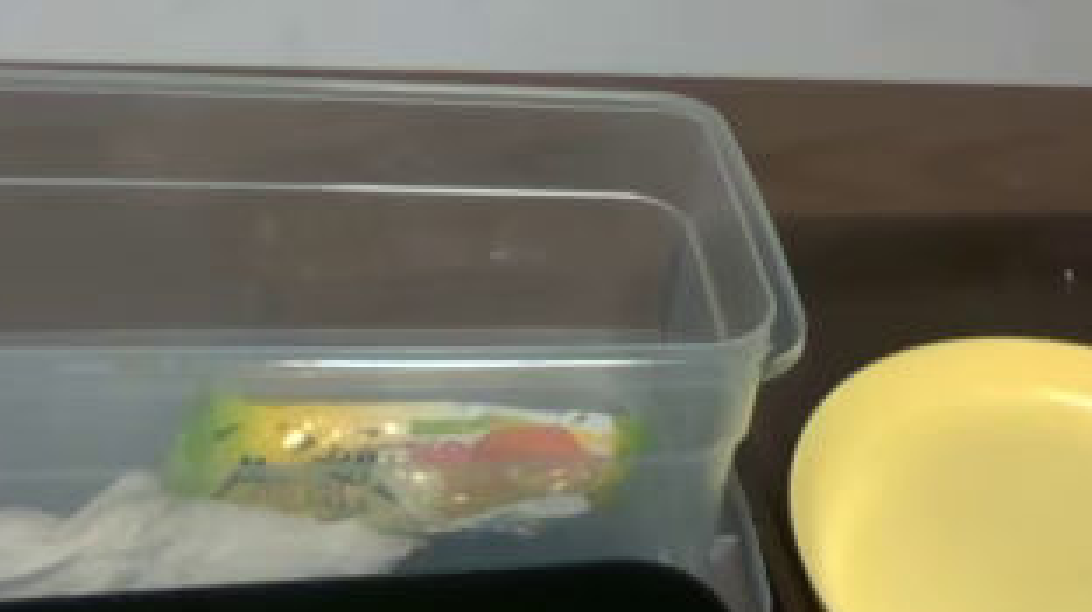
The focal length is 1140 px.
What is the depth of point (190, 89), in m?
0.316
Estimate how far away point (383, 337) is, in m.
0.379
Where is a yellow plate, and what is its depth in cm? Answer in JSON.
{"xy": [1051, 501], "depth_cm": 35.0}
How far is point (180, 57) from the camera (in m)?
0.563
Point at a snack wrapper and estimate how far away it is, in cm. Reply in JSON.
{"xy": [397, 466], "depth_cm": 30.2}
